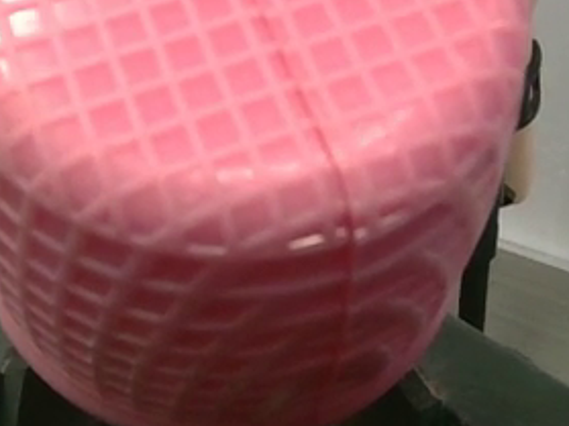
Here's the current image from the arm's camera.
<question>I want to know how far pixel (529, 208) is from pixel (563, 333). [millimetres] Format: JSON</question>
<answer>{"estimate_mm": 157}</answer>
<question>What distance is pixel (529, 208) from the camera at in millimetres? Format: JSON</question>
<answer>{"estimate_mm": 758}</answer>
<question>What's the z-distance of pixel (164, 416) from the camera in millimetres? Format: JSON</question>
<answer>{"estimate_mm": 75}</answer>
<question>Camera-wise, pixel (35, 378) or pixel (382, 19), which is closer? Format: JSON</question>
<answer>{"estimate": "pixel (382, 19)"}</answer>
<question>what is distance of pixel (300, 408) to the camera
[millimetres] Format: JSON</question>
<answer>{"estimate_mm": 74}</answer>
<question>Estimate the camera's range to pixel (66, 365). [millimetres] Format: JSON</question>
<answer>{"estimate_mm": 74}</answer>
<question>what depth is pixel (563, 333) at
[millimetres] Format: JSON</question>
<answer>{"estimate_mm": 628}</answer>
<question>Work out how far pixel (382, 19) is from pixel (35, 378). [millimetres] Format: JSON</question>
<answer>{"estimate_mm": 51}</answer>
